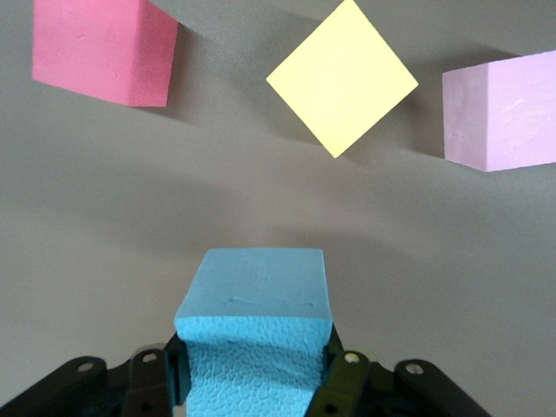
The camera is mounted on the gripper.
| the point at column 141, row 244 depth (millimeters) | 289 |
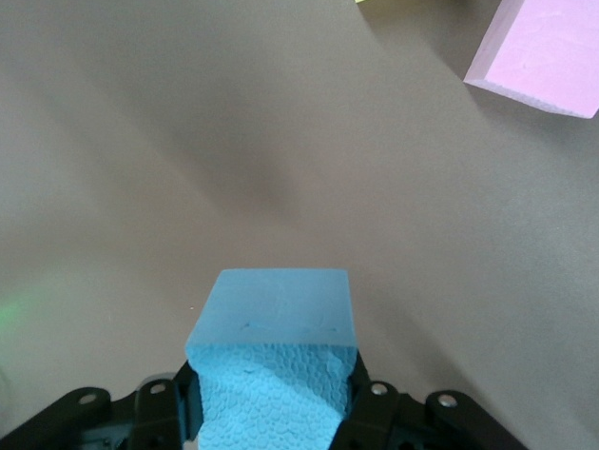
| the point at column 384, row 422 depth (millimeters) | 92 |
